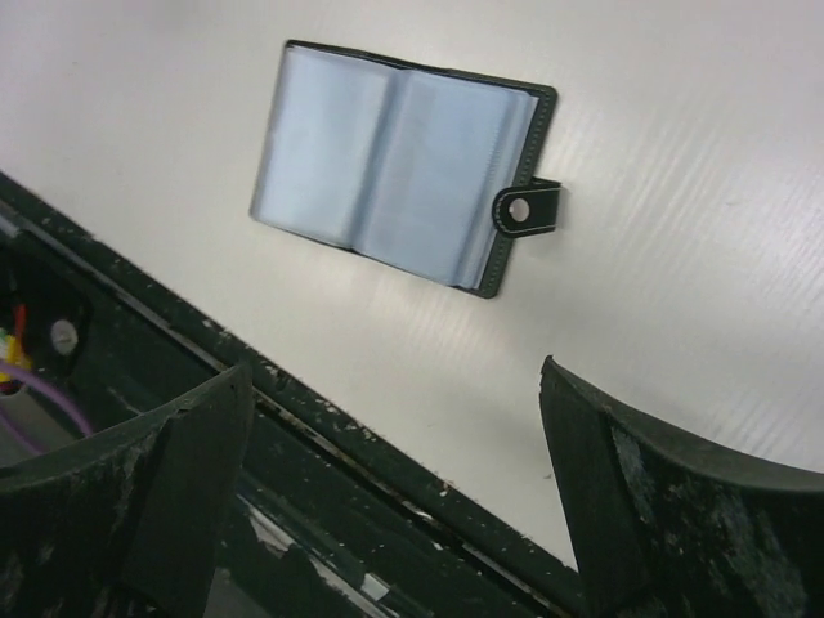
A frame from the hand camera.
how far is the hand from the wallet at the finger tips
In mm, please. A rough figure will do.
Roughly 145 millimeters.

